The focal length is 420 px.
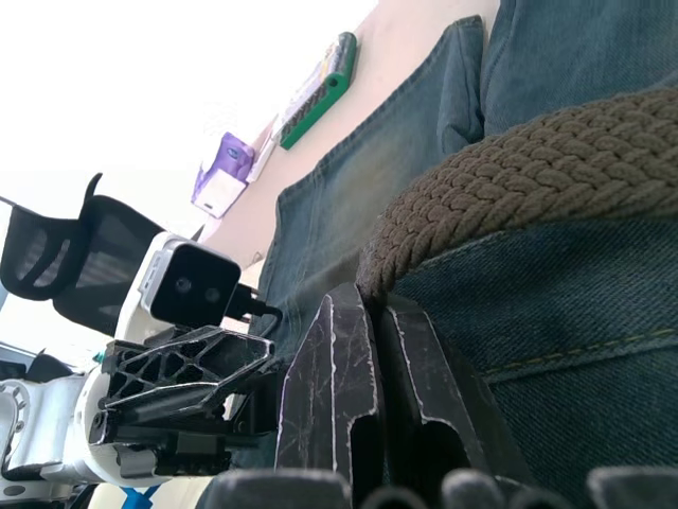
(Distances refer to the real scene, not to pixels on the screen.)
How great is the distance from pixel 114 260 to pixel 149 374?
0.983m

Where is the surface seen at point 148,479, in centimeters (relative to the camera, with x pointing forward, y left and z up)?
(17.2, 7.9, -9.5)

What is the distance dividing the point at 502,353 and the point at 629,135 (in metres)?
0.071

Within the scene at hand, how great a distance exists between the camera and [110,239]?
975 mm

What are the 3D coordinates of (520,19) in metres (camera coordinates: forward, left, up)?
(0.245, -0.108, 0.138)

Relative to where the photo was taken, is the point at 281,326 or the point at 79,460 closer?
the point at 79,460

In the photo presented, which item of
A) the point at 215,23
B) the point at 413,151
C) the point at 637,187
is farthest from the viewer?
the point at 215,23

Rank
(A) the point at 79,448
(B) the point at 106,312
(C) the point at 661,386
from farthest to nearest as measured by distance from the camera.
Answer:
(B) the point at 106,312
(A) the point at 79,448
(C) the point at 661,386

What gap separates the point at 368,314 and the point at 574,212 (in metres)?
0.038

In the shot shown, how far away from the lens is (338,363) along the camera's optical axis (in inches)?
2.50

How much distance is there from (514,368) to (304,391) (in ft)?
0.254

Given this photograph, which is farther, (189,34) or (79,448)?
(189,34)

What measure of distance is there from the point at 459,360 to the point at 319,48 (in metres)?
0.849

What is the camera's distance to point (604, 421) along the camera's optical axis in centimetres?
9.9

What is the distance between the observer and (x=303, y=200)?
1.417ft

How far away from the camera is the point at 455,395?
6.1cm

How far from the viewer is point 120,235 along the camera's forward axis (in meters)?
0.966

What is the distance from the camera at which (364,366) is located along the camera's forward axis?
0.063 m

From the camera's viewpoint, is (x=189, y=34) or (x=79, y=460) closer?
(x=79, y=460)

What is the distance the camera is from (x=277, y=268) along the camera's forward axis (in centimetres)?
40.8

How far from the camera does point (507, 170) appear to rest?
0.241 ft

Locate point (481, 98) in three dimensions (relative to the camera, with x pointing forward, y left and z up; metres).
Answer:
(0.242, -0.083, 0.090)

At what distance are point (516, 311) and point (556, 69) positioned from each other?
0.463 ft
